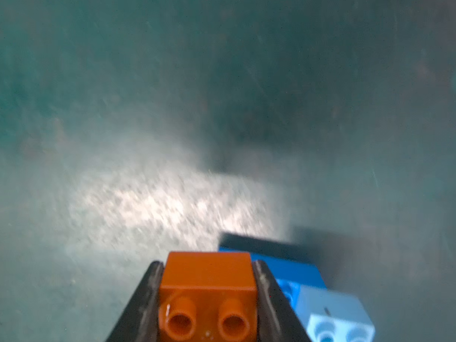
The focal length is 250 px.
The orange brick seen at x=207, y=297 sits 23 mm from the gripper's fingertips.
